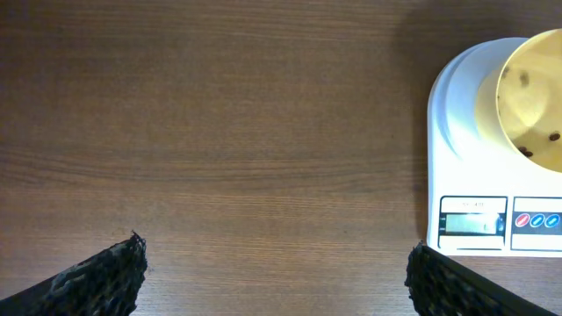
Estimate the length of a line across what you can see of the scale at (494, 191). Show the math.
Real span ≈ 21.7 cm
Edges: (494, 40), (494, 255)
Span in the image = 255 − 40 = 215 px
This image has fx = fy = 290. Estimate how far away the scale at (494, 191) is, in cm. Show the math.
Depth = focal length × real span ÷ span in the image = 290 × 21.7 ÷ 215 = 29.3 cm
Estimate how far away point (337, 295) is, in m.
0.30
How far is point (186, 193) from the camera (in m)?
0.31
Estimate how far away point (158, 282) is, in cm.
30.4
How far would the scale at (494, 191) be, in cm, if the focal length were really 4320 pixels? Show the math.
Depth = focal length × real span ÷ span in the image = 4320 × 21.7 ÷ 215 = 436.0 cm
